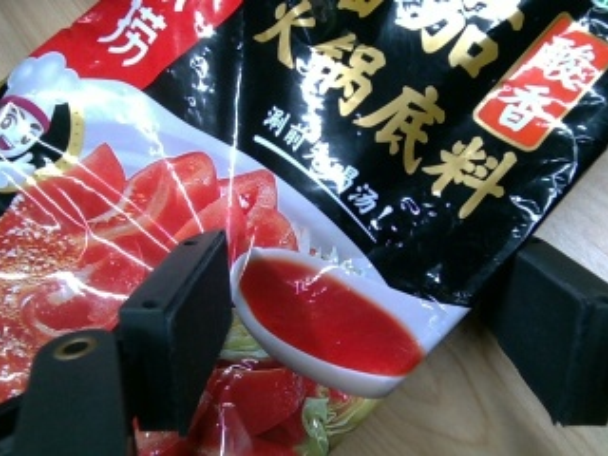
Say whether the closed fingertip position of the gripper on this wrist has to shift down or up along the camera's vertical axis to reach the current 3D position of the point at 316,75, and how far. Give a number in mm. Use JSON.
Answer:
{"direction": "up", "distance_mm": 40}

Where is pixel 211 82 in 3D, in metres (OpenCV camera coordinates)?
(-0.021, -0.034, 0.098)

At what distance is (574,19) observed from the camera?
0.277 feet

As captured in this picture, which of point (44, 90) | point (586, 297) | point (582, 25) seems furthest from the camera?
point (44, 90)

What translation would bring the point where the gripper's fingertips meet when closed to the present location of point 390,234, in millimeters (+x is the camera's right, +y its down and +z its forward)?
(3, -5, -31)

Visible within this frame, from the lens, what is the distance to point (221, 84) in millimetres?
97

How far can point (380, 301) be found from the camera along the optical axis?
0.08m

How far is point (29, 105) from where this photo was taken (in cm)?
10.4

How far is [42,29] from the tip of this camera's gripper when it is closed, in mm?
171

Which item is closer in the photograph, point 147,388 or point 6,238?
point 147,388

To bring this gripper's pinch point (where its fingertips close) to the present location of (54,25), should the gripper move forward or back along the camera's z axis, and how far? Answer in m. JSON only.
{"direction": "forward", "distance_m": 0.069}

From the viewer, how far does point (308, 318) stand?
80 millimetres

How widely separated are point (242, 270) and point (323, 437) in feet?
0.12

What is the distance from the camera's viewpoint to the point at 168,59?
0.330 ft

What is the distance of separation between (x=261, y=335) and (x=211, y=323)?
0.01 m

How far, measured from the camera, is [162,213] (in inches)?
3.68

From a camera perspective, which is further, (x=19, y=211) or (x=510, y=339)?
(x=19, y=211)

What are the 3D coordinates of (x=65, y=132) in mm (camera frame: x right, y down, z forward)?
(-57, -23, 101)

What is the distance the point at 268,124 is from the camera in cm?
9.2

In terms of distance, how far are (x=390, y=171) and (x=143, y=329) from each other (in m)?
0.05

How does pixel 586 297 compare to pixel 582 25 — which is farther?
pixel 582 25

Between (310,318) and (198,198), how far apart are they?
37 mm

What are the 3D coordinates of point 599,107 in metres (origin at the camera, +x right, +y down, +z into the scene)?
(0.057, -0.023, 0.077)

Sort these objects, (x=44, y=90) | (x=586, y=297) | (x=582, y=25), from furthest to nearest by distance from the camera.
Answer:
(x=44, y=90)
(x=582, y=25)
(x=586, y=297)

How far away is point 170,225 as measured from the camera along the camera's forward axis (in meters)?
0.09

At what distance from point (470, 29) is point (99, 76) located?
3.42 inches
